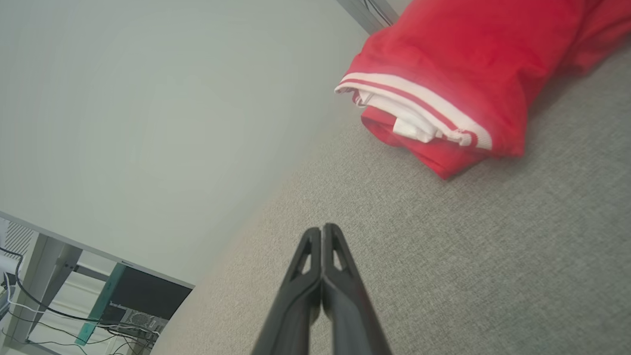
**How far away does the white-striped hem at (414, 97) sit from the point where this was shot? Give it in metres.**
Approximately 0.206 m

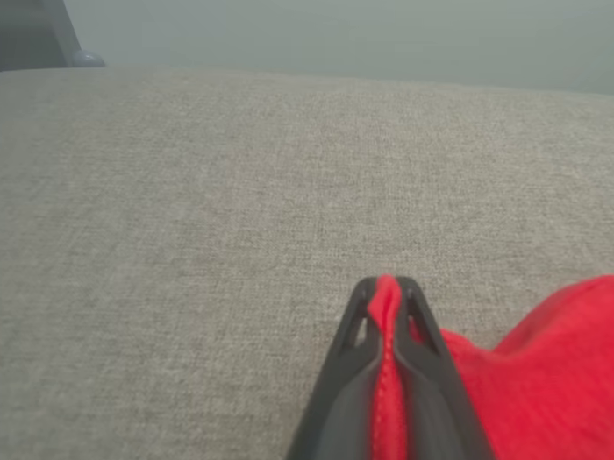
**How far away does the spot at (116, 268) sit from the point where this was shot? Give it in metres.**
Approximately 0.150 m

